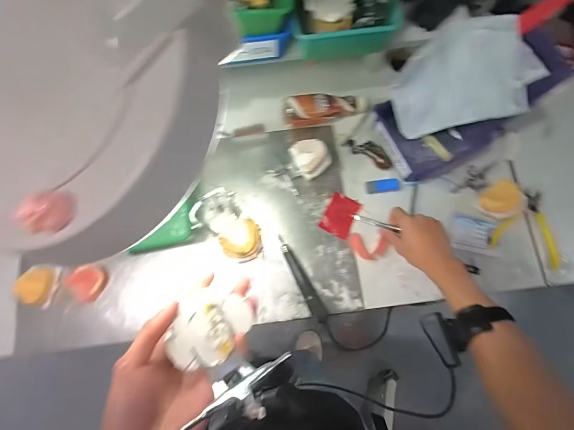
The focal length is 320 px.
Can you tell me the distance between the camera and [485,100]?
1.798 ft

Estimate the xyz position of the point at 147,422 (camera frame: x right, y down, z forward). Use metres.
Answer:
(-0.101, 0.151, 0.235)

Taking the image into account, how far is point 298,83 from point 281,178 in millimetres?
269

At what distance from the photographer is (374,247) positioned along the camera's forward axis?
587 mm

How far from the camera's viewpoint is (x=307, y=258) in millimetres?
598

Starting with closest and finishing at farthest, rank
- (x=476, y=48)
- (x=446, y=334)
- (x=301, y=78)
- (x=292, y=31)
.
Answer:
(x=446, y=334) → (x=292, y=31) → (x=476, y=48) → (x=301, y=78)

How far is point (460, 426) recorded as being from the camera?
1.104 m

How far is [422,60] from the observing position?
57.8cm

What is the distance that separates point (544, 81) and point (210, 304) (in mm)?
580

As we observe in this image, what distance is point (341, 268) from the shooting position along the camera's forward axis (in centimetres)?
58.5

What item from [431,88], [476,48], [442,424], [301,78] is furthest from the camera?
[442,424]

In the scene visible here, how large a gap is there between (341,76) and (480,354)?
58.4 centimetres

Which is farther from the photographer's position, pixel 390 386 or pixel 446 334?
pixel 390 386

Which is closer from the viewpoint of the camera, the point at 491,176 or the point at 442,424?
the point at 491,176

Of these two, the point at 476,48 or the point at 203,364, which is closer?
the point at 203,364

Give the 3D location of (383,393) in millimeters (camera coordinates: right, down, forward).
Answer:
(356, 655, 1187)

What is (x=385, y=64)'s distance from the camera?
68.6 cm

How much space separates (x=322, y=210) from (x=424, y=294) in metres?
0.232

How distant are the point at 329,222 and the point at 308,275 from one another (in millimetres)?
106

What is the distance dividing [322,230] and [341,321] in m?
0.790

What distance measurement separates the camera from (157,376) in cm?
24.9

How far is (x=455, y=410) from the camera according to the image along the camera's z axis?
1.127 meters

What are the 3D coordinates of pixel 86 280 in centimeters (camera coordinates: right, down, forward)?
(-35.1, 11.5, 56.8)
